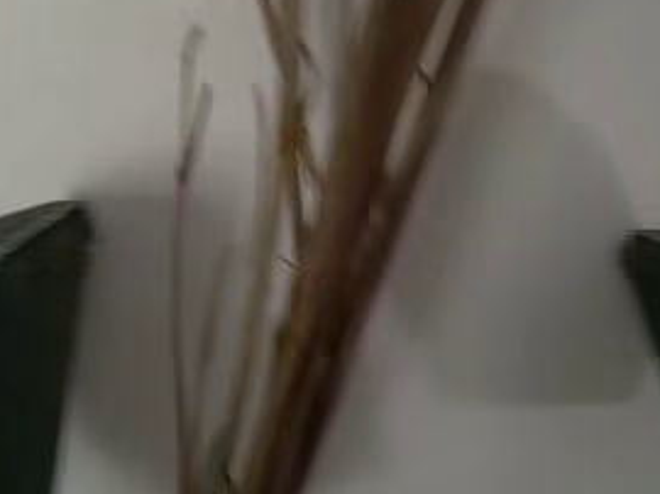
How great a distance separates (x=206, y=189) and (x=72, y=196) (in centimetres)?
1.6

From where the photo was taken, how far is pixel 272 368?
0.111 meters

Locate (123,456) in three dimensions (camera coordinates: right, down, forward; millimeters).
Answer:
(-24, 24, 110)

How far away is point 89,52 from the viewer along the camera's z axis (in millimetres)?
113

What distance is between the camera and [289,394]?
109mm

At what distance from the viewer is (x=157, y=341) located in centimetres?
11.2

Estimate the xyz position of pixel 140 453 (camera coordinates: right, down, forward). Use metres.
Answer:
(-0.022, 0.023, 0.111)

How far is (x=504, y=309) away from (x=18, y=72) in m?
0.064

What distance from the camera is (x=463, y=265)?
0.381ft

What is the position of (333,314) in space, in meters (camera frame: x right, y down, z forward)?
(0.000, 0.007, 0.109)

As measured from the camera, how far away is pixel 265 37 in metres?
0.112

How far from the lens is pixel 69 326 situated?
3.68 inches

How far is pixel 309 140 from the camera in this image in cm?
11.1

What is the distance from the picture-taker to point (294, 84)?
11.0 cm

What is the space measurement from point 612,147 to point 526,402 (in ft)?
0.105
